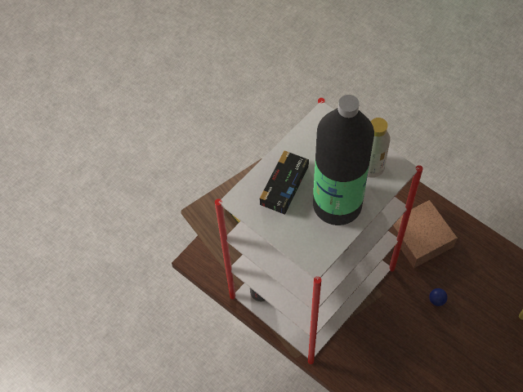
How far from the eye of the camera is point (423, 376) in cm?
180.4

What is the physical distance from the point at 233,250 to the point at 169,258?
70.8cm

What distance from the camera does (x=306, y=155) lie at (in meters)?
1.544

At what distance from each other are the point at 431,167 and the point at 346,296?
3.733ft

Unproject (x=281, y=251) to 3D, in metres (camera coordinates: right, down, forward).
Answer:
(0.035, 0.095, 1.454)

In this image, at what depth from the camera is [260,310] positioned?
6.164 feet

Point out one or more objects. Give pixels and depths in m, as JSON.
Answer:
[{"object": "bottle", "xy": [341, 162], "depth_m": 1.286}, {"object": "box", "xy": [283, 182], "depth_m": 1.487}]

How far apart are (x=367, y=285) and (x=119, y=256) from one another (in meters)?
1.003

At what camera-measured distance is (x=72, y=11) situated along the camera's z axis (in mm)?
3115

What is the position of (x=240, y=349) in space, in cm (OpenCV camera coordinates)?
(-6.1, 45.4, 248.0)

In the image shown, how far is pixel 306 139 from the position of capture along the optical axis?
1.561 meters

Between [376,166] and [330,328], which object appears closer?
[376,166]

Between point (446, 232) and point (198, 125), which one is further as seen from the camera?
point (198, 125)

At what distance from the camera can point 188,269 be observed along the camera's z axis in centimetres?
193.9

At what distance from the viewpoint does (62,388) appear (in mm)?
2440

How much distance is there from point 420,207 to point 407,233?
75 millimetres

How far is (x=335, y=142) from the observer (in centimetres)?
126.1

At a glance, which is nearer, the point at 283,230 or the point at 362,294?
the point at 283,230
